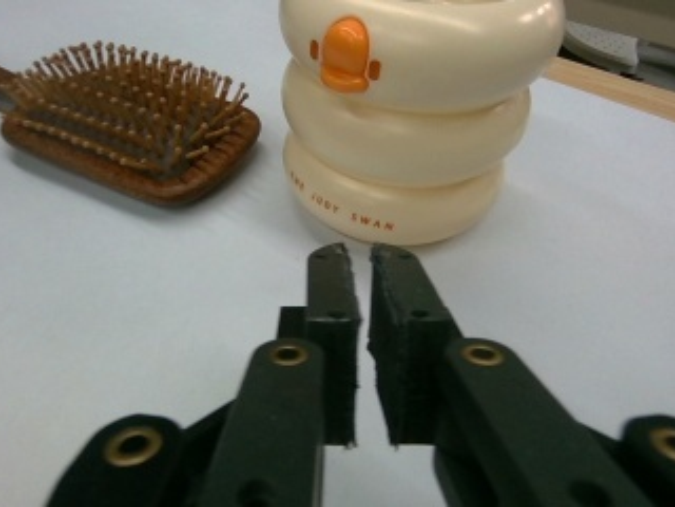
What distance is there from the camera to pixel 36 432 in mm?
141

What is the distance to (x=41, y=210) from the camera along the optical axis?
0.208 meters

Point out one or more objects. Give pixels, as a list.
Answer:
- bottom ring (344, 212)

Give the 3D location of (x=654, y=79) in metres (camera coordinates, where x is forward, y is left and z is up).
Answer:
(1.582, -1.072, 0.588)

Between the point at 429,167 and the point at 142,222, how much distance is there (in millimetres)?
130

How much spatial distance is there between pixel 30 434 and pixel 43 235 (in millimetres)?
93

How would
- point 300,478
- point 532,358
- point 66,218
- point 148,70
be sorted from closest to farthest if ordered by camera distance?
point 300,478
point 532,358
point 66,218
point 148,70

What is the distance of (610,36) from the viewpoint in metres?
1.597

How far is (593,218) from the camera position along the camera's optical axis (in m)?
0.229

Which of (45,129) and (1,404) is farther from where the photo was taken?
(45,129)

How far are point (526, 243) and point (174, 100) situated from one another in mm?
183

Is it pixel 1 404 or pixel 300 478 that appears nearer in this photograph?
pixel 300 478

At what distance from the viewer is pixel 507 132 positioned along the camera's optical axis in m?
0.173

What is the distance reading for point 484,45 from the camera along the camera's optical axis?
0.140 meters

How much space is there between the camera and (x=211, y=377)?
158 mm

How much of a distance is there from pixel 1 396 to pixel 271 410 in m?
0.141

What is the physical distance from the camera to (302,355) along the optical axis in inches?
2.74

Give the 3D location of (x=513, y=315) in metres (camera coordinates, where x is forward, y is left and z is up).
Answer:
(0.185, -0.070, -0.025)
